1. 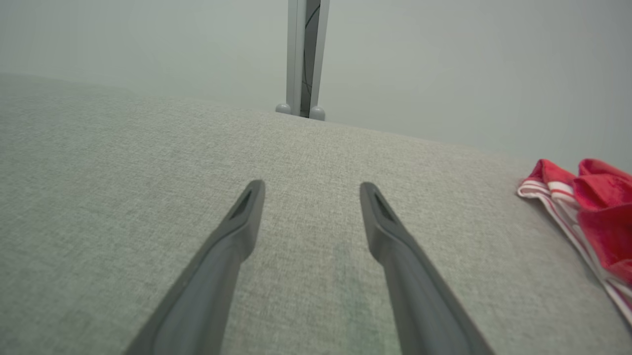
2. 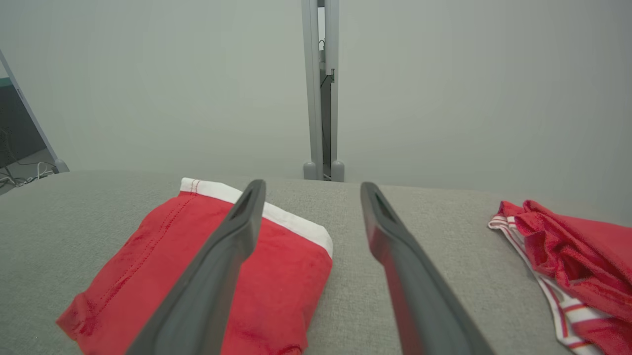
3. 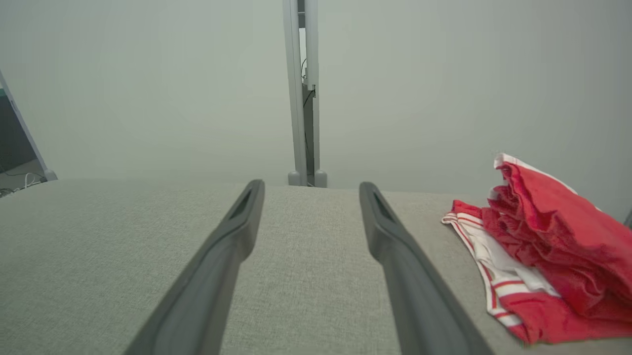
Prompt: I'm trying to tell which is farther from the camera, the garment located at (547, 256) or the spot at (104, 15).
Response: spot at (104, 15)

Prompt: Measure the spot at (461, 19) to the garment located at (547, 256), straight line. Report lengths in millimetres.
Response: 568

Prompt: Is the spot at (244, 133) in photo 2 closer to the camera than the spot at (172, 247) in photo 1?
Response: No.

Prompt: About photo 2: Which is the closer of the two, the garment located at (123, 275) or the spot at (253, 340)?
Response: spot at (253, 340)

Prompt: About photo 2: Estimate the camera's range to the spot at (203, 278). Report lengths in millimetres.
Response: 62

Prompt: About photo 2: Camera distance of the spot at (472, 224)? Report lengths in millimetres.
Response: 290

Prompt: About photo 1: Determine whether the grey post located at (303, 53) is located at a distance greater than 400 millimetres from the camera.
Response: Yes.

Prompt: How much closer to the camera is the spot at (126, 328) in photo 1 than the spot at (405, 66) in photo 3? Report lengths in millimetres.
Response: 519

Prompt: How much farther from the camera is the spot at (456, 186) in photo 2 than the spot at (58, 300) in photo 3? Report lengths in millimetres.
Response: 473

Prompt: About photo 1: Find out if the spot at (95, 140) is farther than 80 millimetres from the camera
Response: Yes.

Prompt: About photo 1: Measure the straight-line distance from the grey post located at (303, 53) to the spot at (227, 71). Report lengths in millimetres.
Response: 188

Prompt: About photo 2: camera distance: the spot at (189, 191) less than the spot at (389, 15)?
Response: Yes.

